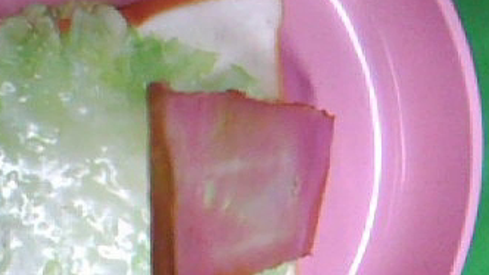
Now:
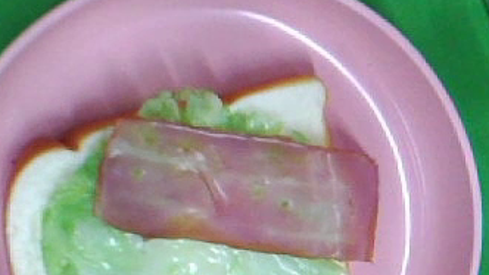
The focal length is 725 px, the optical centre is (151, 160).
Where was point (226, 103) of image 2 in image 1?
[132, 23]
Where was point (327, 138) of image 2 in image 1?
[279, 76]
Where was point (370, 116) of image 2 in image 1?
[339, 40]
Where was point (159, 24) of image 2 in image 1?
out of view
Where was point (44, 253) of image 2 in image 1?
out of view
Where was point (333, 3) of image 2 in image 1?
out of view
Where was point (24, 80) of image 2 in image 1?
out of view
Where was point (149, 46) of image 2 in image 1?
out of view
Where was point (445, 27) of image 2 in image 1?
out of view
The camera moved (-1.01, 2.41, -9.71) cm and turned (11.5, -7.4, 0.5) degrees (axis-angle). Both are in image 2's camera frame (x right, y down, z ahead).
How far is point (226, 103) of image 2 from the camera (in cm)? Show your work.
Same point in image 1: (132, 23)
Lens distortion: small
Without the rotation = (132, 23) rotated by (-11.5, 7.4, -0.5) degrees = (225, 170)
Disparity in y = 170 − 103 = 67 px
Pixels from centre = 170 − 160 = 10 px
Depth = (focal length × move down − pixels from centre × move ahead) / disparity = (725 × 2.41 − 10 × (-9.71)) / 67 = (1747.25 − (-97.1)) / 67 = 1844.35 / 67 = 27.5 cm
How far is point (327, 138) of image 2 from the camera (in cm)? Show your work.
Same point in image 1: (279, 76)
Lens distortion: small
Without the rotation = (279, 76) rotated by (-11.5, 7.4, -0.5) degrees = (378, 220)
Disparity in y = 220 − 138 = 82 px
Pixels from centre = 220 − 160 = 60 px
Depth = (focal length × move down − pixels from centre × move ahead) / disparity = (725 × 2.41 − 60 × (-9.71)) / 82 = (1747.25 − (-582.6)) / 82 = 2329.85 / 82 = 28.4 cm
